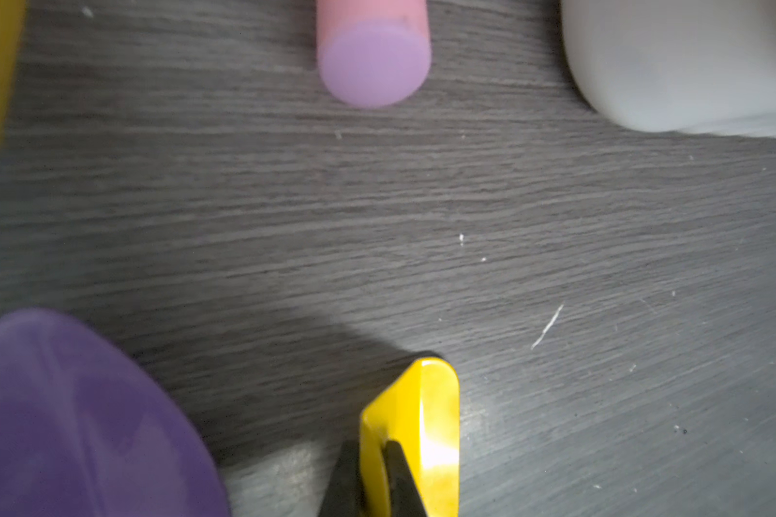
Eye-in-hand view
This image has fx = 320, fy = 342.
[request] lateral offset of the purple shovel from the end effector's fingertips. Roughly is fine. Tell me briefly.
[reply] Roughly 7 centimetres left.
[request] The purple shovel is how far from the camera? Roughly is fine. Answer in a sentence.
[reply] It's about 8 centimetres away.
